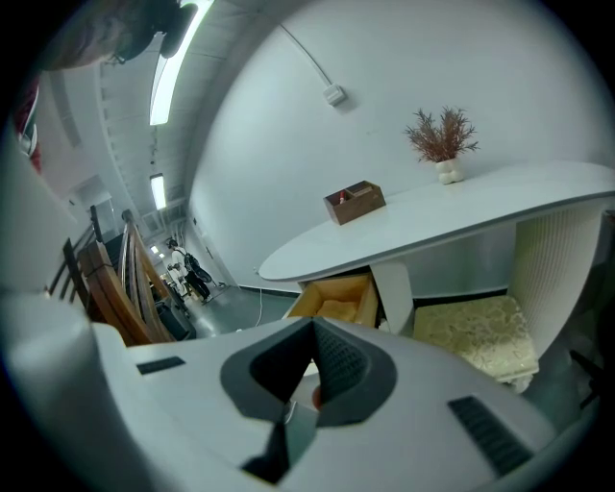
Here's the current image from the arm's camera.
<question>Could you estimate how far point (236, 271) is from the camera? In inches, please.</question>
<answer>about 98.5 inches</answer>
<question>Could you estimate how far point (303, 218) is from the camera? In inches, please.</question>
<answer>about 41.4 inches</answer>
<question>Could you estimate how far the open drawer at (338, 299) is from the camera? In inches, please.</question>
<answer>about 18.8 inches</answer>
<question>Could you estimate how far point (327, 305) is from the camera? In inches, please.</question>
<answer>about 18.8 inches</answer>
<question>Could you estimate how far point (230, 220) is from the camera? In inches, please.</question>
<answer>about 69.1 inches</answer>
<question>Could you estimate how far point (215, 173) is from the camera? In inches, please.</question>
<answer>about 59.1 inches</answer>
